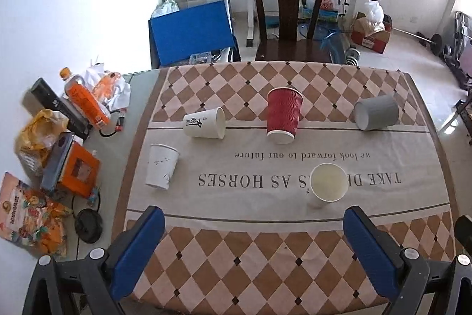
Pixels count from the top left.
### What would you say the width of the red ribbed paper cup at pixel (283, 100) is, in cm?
About 7.2 centimeters.

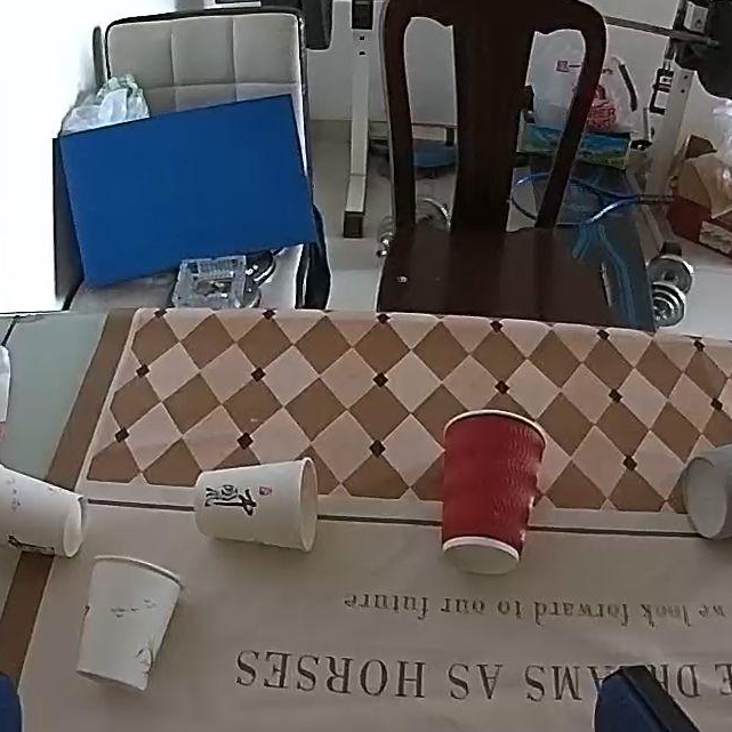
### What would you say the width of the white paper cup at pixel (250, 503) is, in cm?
About 5.9 centimeters.

